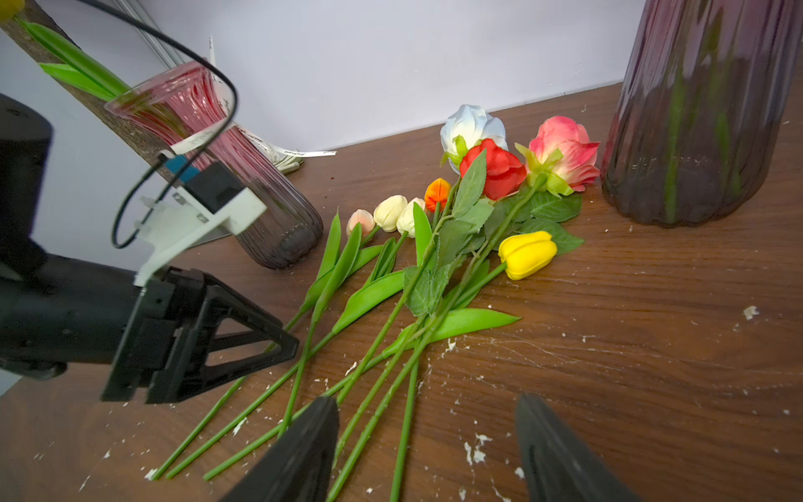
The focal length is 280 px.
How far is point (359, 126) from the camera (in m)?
0.639
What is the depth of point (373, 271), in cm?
31.0
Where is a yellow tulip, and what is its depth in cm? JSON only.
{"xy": [527, 252], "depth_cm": 22.8}
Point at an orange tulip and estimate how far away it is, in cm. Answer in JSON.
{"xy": [436, 193], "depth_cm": 32.8}
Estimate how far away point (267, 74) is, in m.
0.629
